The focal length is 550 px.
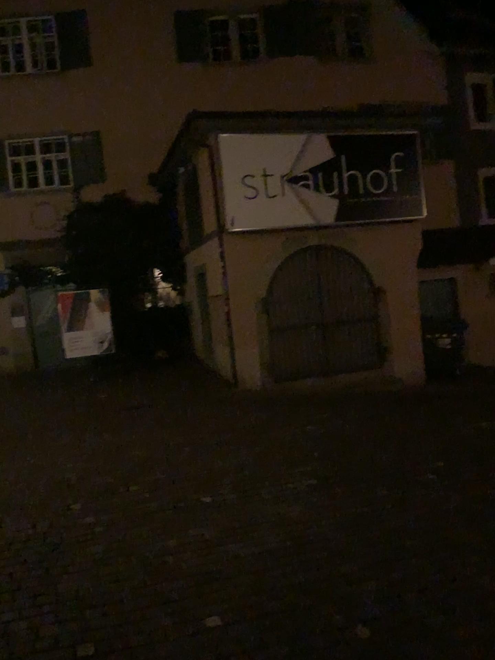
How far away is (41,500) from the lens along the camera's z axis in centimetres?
442

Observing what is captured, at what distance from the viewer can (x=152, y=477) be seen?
494 cm

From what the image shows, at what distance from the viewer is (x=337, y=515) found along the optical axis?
13.1 feet

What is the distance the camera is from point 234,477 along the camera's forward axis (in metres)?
4.89

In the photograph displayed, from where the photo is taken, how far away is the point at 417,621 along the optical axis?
104 inches

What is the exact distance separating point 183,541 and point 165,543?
0.39ft

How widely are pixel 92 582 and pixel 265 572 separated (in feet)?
3.23

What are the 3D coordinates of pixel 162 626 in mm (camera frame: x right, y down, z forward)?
(-410, 1484, 2674)

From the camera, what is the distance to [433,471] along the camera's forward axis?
490 cm

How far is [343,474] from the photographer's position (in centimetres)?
489

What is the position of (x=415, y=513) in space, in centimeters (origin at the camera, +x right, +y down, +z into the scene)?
(123, 139, 400)

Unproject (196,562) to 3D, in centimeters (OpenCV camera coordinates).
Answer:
(-31, 145, 332)

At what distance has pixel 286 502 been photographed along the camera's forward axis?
168 inches

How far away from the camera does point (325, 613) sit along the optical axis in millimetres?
2736
